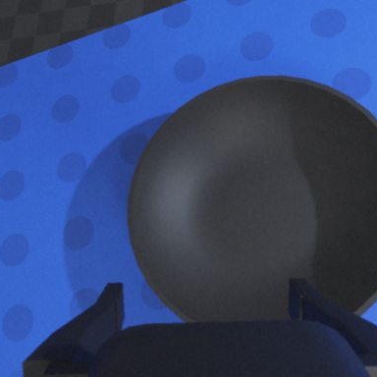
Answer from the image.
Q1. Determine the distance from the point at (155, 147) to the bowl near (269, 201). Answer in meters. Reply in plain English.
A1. About 0.075 meters apart.

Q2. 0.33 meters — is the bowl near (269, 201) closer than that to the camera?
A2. Yes.

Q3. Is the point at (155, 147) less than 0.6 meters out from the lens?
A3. Yes.

